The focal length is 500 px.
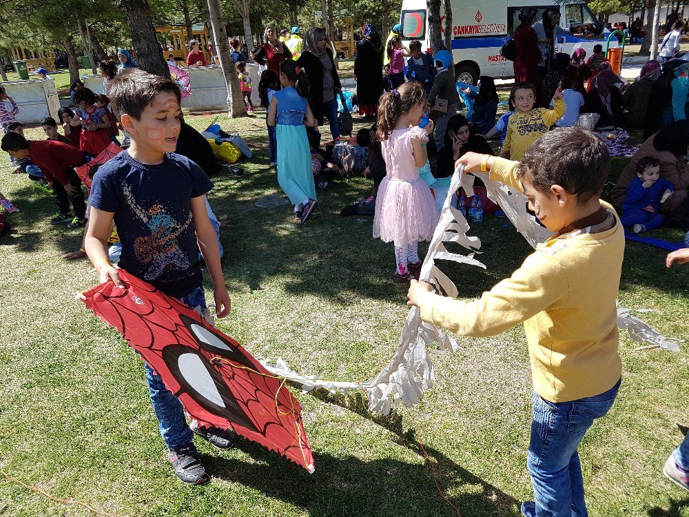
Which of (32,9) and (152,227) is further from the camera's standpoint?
(32,9)

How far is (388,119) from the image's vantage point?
4.19m

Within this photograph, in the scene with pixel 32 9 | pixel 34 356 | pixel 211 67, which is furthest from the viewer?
pixel 32 9

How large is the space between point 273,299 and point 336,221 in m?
1.94

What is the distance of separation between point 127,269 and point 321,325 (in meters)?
1.93

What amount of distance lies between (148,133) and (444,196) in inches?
144

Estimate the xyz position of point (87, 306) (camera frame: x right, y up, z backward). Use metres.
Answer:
(-1.05, -0.20, -2.06)

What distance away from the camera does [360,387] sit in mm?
2854

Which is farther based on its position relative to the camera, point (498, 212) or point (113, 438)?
point (498, 212)

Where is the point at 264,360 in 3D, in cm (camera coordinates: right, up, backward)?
(-57, -73, -359)

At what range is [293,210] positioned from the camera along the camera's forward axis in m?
6.41

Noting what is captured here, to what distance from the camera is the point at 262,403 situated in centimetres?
234

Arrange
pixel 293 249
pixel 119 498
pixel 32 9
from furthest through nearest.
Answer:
pixel 32 9 → pixel 293 249 → pixel 119 498

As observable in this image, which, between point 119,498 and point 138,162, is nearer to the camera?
point 138,162

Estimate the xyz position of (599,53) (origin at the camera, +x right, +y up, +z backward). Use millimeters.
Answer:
(5818, 4671, -11430)

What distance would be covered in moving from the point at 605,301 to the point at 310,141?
267 inches

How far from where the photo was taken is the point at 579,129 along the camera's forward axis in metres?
1.63

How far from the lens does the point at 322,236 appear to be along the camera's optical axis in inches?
226

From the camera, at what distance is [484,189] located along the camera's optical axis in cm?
584

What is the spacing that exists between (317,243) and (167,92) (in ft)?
11.5

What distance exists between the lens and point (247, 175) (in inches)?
323

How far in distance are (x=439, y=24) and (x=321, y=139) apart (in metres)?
3.12

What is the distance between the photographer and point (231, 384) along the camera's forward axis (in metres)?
2.31
